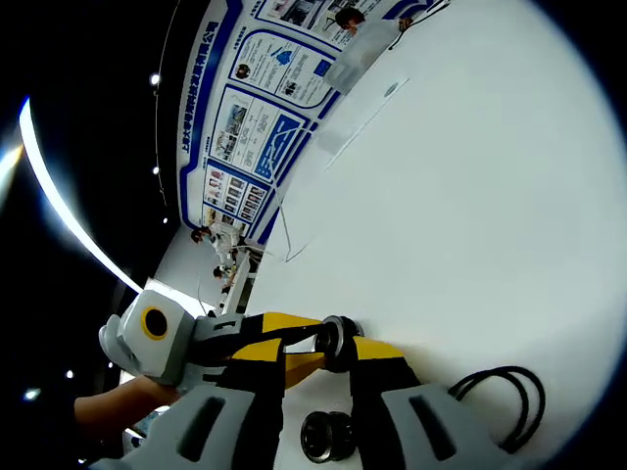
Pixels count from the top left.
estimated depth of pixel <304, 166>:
31.9in
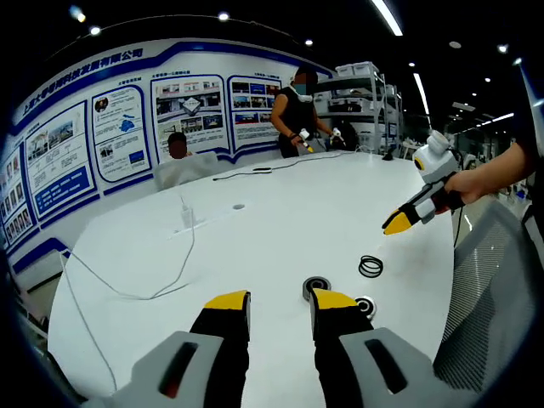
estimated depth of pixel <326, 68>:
116.2in
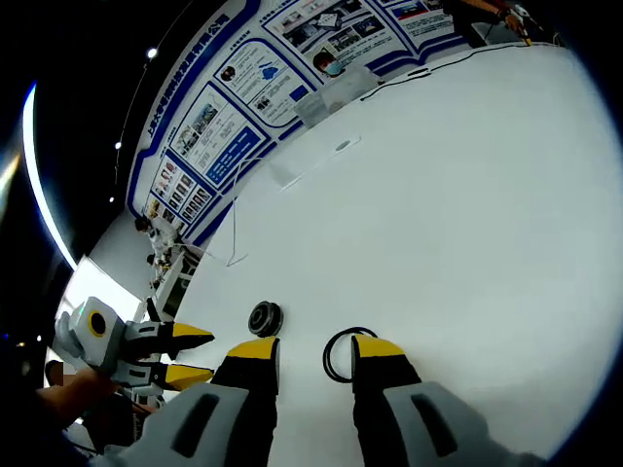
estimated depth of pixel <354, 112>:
24.1in
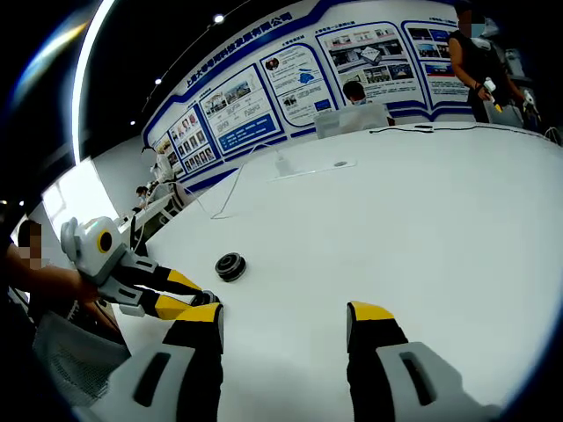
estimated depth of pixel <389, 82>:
53.5in
